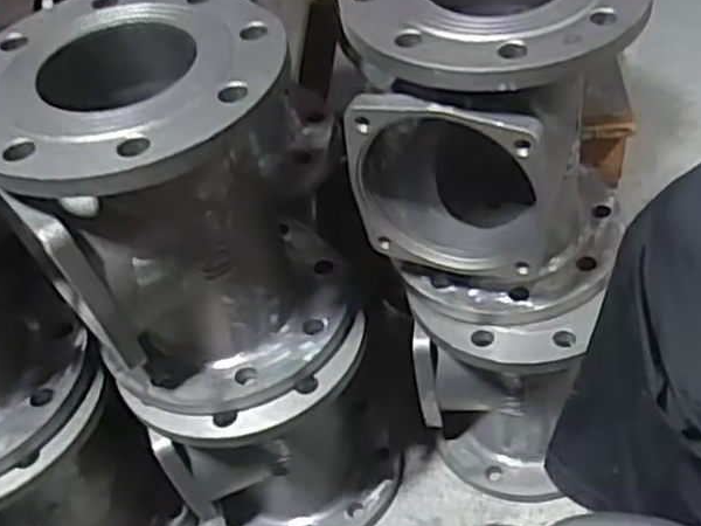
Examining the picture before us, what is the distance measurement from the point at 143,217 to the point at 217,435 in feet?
0.640

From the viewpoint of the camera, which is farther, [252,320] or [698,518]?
[252,320]

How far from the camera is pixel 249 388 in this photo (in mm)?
659

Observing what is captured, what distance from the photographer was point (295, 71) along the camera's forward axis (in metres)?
1.512

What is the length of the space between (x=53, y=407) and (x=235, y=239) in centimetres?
21.5

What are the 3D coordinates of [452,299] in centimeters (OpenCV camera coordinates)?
(9.1, 3.3, 68.6)

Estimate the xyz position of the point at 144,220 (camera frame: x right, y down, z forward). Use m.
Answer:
(-0.132, -0.025, 0.565)

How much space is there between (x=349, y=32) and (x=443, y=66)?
3.38 inches

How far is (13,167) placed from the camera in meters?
0.506

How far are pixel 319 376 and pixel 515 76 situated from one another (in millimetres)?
303

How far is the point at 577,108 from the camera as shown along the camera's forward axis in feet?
1.946

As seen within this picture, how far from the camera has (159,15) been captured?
0.597 meters

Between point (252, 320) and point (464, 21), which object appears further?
point (252, 320)

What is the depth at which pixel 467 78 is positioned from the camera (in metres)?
0.510

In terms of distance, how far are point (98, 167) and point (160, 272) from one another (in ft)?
0.358

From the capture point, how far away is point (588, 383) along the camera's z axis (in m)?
0.597

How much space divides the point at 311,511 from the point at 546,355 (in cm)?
33.8

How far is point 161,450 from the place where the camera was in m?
0.720

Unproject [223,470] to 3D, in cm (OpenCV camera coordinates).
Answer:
(-11.3, 19.5, 75.8)

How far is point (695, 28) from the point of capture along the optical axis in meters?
1.344
